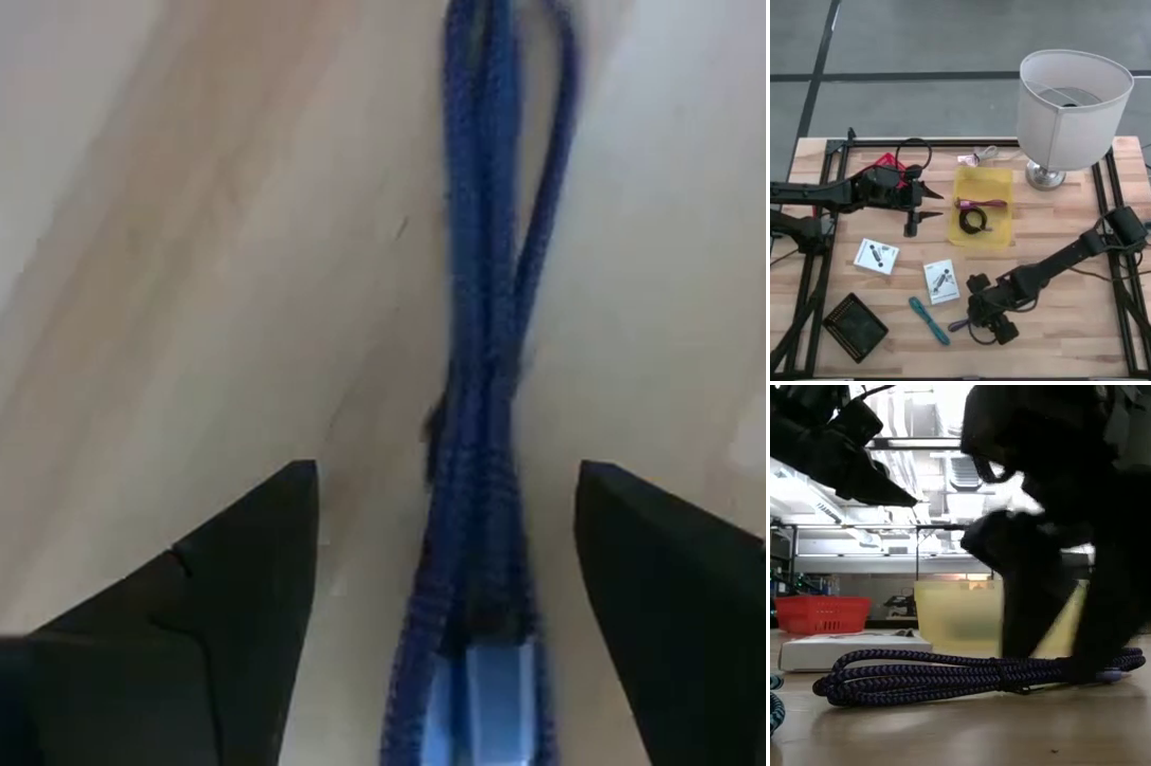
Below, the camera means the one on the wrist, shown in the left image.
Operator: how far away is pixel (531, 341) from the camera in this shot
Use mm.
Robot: Its depth is about 124 millimeters.
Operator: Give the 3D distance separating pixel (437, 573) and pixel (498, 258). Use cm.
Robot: 5.4 centimeters
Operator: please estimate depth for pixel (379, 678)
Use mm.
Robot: It's 121 millimeters away.
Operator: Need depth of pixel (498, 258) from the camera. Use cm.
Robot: About 11.8 centimeters.
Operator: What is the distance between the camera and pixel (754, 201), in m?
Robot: Roughly 0.122 meters.
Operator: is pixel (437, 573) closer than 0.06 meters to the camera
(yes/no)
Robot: No.
